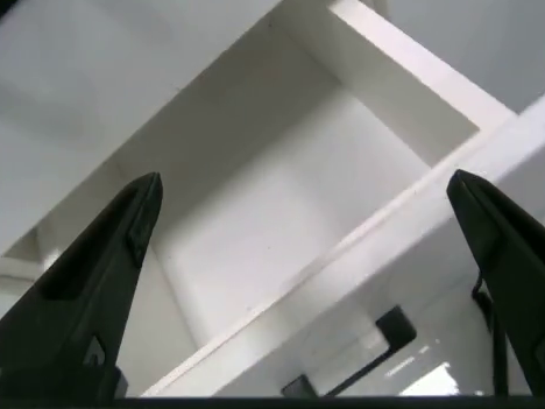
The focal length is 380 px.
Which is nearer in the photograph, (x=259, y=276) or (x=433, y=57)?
(x=433, y=57)

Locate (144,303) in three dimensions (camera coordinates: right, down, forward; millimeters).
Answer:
(-124, 97, 372)

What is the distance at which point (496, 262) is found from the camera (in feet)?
0.33

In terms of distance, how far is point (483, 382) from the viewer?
54.9 centimetres

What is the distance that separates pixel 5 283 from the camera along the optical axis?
0.29m

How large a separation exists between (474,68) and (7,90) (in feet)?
1.35

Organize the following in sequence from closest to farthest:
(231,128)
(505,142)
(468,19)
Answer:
(505,142) → (468,19) → (231,128)

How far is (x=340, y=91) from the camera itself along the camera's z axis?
42.0cm

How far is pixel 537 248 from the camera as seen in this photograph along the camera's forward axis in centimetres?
9.2

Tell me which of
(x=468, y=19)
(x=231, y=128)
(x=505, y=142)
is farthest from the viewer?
(x=231, y=128)

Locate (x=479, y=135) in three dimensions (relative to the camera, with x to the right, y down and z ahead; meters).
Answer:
(0.114, -0.038, 0.207)

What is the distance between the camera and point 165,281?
16.73 inches

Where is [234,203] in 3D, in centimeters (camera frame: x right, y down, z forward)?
(-4.2, -0.1, 42.8)

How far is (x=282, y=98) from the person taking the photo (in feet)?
1.48

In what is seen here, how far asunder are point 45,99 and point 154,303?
0.24 m

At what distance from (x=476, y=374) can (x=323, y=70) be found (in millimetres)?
499

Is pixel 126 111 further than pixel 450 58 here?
No

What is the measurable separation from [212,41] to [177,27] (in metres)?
0.02

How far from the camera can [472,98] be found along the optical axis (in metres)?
0.22

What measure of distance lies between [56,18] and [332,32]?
0.21 m

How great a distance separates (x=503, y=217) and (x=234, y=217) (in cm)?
33.7

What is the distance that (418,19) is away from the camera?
30.3 cm

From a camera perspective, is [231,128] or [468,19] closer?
[468,19]
